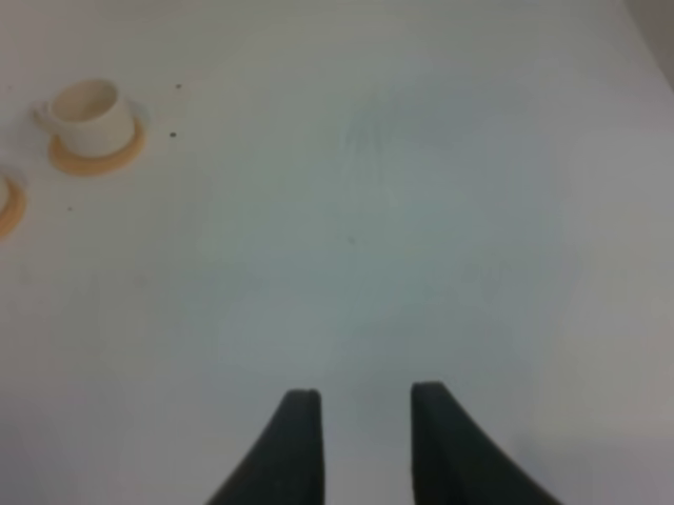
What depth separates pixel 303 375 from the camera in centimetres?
39.2

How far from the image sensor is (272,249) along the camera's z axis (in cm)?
45.1

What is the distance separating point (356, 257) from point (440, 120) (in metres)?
0.16

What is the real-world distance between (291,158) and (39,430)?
261 mm

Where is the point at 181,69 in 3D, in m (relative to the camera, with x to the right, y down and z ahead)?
(-0.138, -0.168, 0.575)

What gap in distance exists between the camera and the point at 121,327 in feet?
1.37

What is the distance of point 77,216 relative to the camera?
475mm

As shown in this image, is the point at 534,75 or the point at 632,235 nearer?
the point at 632,235

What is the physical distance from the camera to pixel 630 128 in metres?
0.51

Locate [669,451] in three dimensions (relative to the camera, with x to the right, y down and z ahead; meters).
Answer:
(0.048, 0.028, 0.093)

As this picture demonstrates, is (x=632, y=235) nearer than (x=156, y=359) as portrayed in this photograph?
No

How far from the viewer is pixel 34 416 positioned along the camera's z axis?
383 mm

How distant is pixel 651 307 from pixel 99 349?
13.98 inches

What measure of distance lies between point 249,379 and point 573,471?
193mm

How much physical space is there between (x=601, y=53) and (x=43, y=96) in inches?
19.45

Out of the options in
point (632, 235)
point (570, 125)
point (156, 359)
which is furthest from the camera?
point (570, 125)

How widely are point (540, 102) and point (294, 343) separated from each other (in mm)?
300

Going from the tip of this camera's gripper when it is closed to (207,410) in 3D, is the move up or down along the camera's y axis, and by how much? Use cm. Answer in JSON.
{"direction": "down", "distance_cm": 6.2}

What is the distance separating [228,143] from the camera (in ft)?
1.69

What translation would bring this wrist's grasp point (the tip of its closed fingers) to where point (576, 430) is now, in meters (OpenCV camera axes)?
(0.134, 0.069, 0.246)

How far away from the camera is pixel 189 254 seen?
17.76 inches

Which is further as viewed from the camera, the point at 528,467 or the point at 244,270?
the point at 244,270

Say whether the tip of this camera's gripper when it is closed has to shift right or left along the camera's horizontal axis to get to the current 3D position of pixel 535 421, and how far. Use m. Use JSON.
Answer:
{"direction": "right", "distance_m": 0.112}

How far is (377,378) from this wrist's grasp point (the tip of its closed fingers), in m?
0.27

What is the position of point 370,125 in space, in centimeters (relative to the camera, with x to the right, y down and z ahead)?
(2.9, -10.8, 52.4)

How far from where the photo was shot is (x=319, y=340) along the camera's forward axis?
406 millimetres

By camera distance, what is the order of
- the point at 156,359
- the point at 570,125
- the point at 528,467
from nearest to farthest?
the point at 528,467, the point at 156,359, the point at 570,125
